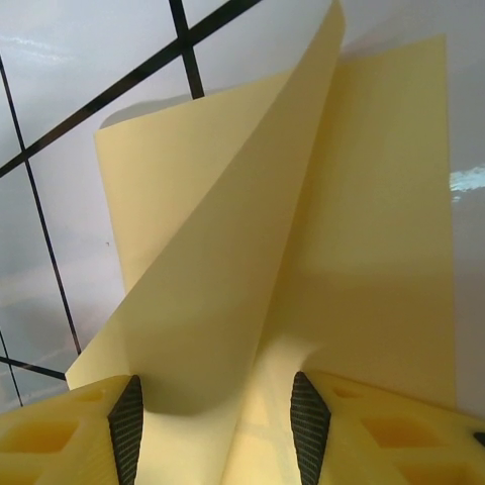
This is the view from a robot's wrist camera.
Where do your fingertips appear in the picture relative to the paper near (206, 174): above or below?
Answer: The fingertips appear below the paper near (206, 174) in the picture.
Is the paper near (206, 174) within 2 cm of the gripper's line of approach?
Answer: no
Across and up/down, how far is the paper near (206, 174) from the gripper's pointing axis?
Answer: It's 0.3 cm left and 4.5 cm up.
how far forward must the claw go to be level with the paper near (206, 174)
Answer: I'd say 2.8 cm.
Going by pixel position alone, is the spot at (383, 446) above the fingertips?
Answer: No.
